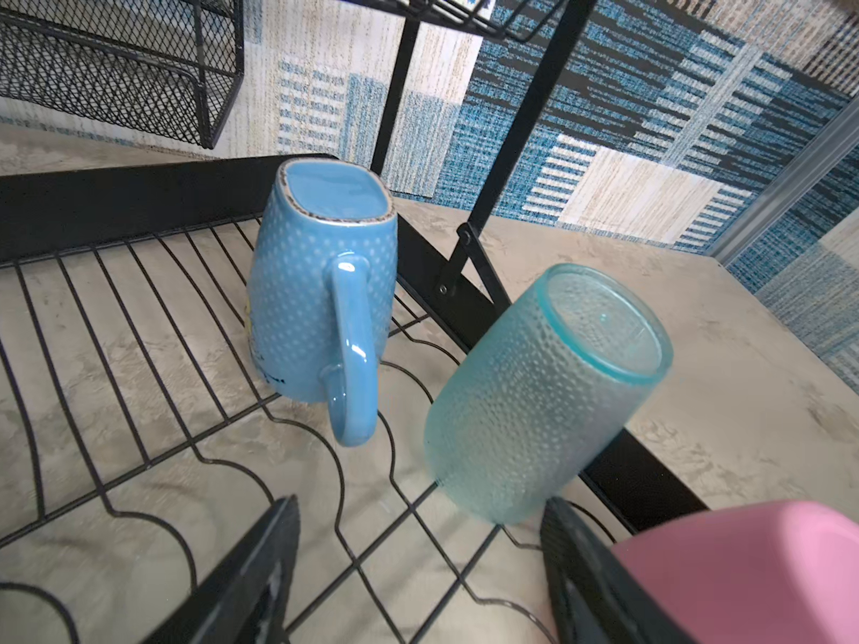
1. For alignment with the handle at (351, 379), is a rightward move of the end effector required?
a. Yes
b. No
b. No
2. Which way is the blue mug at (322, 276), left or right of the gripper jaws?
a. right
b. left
b. left
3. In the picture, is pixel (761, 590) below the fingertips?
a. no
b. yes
b. yes
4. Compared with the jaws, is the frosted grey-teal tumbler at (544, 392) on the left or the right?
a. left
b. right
b. right
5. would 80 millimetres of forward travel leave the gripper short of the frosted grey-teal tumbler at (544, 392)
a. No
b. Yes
a. No
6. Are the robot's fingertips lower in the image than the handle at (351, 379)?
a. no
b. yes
b. yes
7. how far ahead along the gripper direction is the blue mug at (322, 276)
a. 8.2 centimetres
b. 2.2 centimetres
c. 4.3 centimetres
a. 8.2 centimetres
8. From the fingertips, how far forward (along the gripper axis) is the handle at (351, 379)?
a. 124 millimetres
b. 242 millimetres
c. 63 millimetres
c. 63 millimetres
